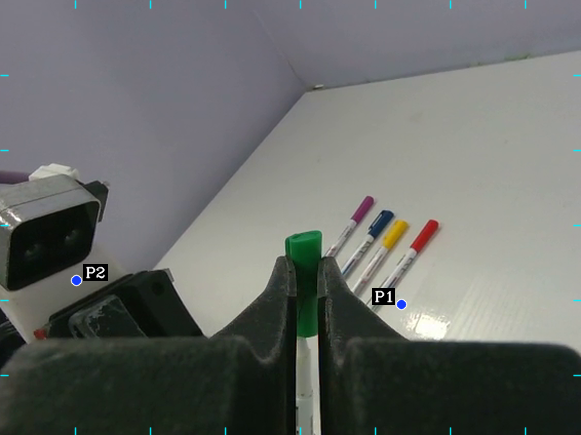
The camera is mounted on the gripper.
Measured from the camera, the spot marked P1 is 0.404 metres away.
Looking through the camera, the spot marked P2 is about 0.203 metres away.
